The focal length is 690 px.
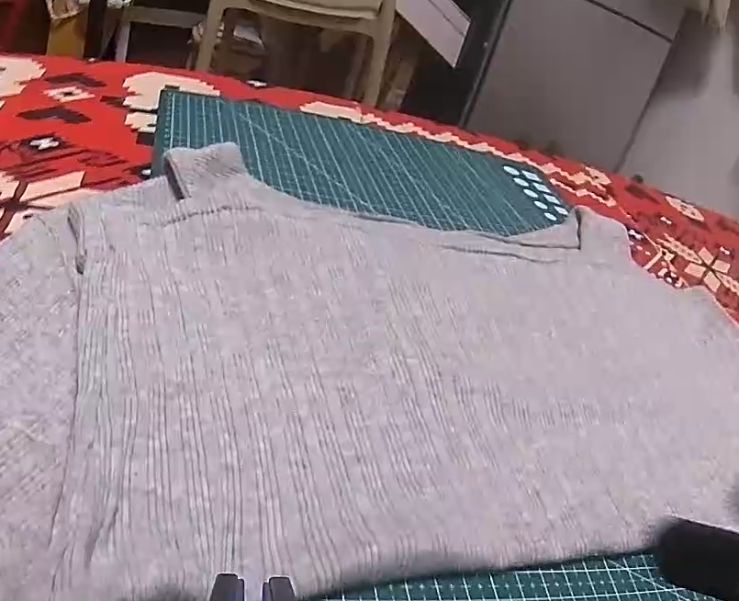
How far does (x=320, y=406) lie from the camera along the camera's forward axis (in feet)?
0.729

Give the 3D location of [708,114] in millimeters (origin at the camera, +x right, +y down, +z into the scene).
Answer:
(932, -540, 1668)

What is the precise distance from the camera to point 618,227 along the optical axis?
1.404ft

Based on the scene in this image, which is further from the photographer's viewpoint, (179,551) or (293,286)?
(293,286)

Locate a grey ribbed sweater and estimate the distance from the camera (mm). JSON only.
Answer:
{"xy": [327, 384], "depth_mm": 232}

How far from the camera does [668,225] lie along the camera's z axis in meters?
0.572

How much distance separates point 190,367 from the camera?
0.715 ft

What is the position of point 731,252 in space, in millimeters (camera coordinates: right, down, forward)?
(348, -61, 592)

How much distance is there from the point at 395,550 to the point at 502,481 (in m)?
0.056

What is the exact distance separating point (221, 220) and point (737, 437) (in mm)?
265

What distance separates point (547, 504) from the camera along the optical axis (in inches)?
8.69

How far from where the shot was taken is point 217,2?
3.991ft

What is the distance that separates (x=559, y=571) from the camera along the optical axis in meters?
0.206

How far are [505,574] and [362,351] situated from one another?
95 mm

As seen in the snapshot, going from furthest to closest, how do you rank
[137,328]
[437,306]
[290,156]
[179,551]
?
[290,156], [437,306], [137,328], [179,551]

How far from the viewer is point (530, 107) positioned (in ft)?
5.753

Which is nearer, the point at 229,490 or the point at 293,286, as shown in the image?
the point at 229,490

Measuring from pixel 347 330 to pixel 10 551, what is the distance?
0.148 meters
